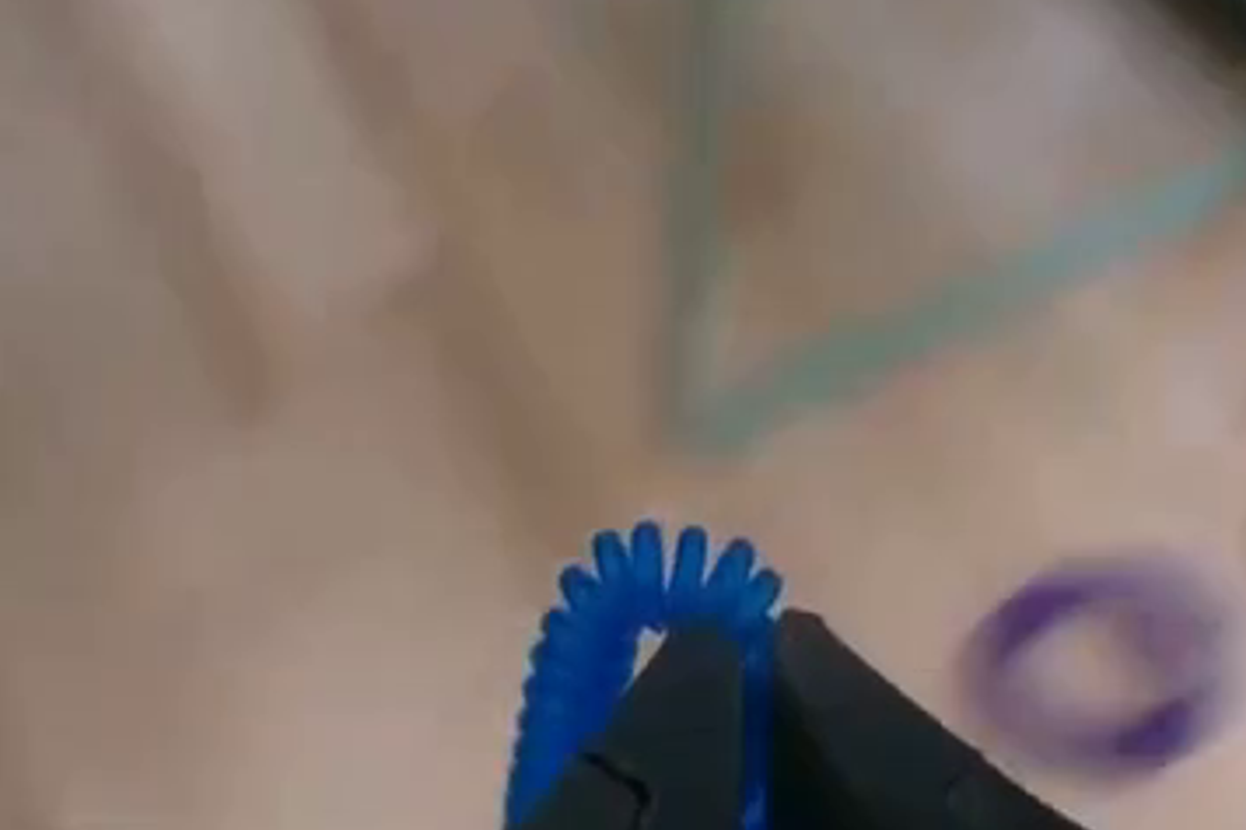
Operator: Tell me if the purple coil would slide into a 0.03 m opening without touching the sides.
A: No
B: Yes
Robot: A
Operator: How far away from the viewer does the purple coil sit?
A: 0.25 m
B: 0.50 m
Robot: A
